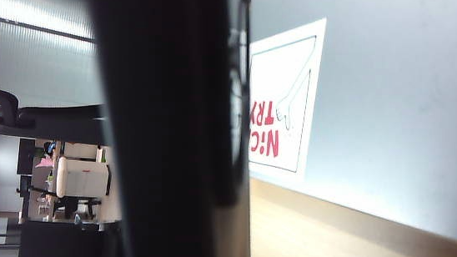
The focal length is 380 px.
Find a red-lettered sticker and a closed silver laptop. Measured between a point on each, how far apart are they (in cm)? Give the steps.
Red-lettered sticker: at (281, 111), depth ≈ 23.4 cm
Closed silver laptop: at (406, 93), depth ≈ 15.2 cm
Difference in the image plane ≈ 4.6 cm
Depth difference = 23.4 − 15.2 = 8.2 cm
Distance = √(difference in the image plane² + depth difference²) = √(4.6² + 8.2²) = 9.4 cm
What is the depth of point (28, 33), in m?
3.848
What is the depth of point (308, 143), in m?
0.207
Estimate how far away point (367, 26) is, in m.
0.175
